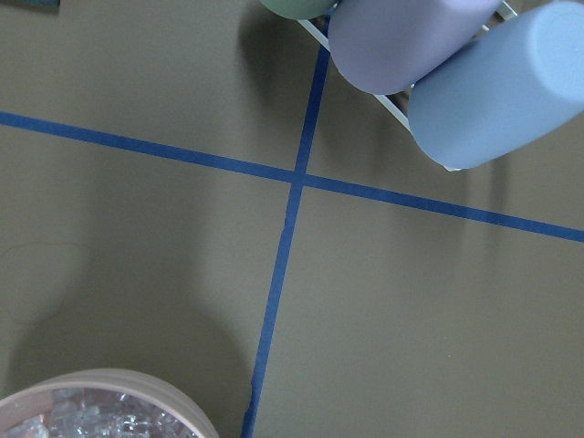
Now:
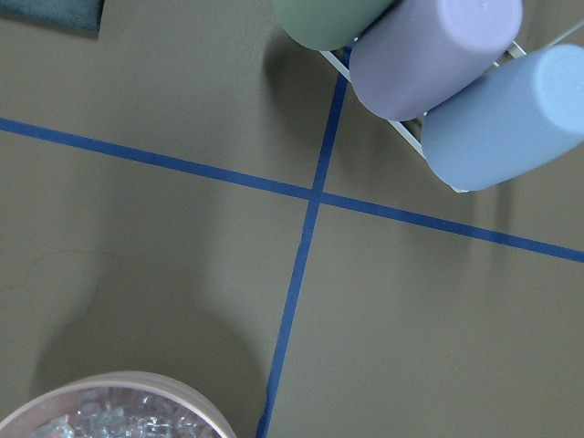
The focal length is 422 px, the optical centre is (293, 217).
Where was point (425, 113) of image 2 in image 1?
[412, 85]
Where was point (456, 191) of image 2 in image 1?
[448, 169]
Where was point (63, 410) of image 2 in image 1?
[37, 409]
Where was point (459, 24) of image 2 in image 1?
out of view
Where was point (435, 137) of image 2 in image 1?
[423, 110]
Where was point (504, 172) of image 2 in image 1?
[497, 146]
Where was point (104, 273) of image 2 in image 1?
[76, 265]
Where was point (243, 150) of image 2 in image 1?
[219, 131]
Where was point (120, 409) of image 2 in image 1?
[96, 408]
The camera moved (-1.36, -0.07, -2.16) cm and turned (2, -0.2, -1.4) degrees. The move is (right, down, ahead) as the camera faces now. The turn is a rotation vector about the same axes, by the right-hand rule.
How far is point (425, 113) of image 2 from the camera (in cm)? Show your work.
In image 1: (412, 85)
Lens distortion: small
Without the rotation = (412, 85) rotated by (-2, 0.2, 1.4) degrees = (415, 104)
Parallax in x = 415 − 425 = -10 px
Pixels from centre = 415 − 293 = 122 px
Depth = (focal length × move right − pixels from centre × move ahead) ÷ parallax = (422 × (-1.36) − 122 × (-2.16)) ÷ (-10) = (-573.92 − (-263.52)) ÷ (-10) = -310.4 ÷ (-10) = 31.0 cm
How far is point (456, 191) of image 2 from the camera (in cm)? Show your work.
In image 1: (448, 169)
Lens distortion: small
Without the rotation = (448, 169) rotated by (-2, 0.2, 1.4) degrees = (450, 188)
Parallax in x = 450 − 456 = -6 px, too small to triangulate
Estimated depth ≈ 38.6 cm
